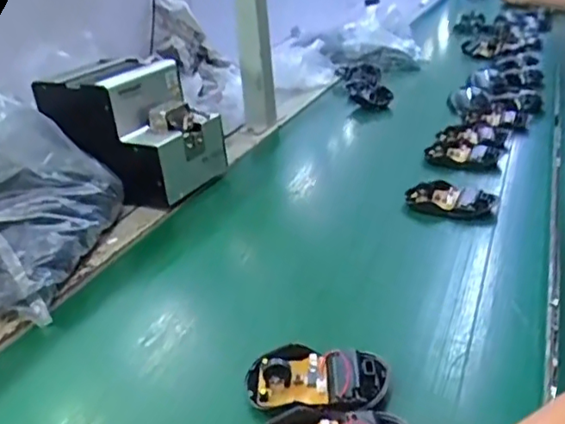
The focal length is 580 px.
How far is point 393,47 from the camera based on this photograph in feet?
4.259

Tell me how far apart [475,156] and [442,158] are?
0.045 metres

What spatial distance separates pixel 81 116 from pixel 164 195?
140 mm

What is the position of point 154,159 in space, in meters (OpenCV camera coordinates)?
(-0.145, -0.059, 0.661)

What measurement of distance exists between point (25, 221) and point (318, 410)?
341mm

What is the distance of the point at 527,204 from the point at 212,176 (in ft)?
1.243

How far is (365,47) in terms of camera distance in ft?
4.279

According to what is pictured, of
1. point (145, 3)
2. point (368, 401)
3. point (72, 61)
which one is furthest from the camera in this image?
point (145, 3)

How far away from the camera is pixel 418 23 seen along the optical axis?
250.2cm

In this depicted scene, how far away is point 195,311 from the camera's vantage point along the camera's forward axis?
3.408ft

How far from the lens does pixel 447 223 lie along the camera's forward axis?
0.624 meters

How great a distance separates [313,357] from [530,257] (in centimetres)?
26.1

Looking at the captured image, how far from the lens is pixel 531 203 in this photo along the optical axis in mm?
639

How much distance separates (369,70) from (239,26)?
1.108 ft

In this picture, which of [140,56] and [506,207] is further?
[140,56]

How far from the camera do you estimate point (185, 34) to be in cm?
111.9

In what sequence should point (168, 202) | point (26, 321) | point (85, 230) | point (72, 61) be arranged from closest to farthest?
point (26, 321), point (85, 230), point (168, 202), point (72, 61)

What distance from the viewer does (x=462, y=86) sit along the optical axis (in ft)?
3.272

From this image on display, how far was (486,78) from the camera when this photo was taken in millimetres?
1076

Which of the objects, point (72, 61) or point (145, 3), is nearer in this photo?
point (72, 61)

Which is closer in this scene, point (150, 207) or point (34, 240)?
point (34, 240)

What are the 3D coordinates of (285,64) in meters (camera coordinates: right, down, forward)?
(0.006, -0.288, 1.134)

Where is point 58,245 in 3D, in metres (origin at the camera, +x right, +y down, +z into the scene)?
(-0.211, 0.031, 0.547)
